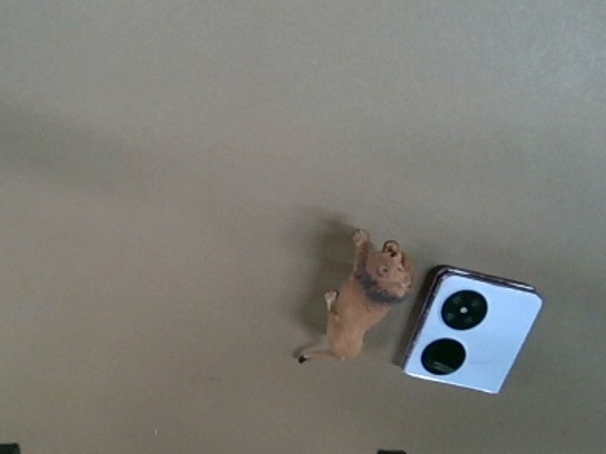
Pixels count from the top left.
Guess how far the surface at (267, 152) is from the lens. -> around 397 mm
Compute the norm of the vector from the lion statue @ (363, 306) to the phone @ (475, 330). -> around 100 mm
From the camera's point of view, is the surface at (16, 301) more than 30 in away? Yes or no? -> no
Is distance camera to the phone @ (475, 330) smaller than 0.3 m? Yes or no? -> no
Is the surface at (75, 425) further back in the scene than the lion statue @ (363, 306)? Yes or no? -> yes
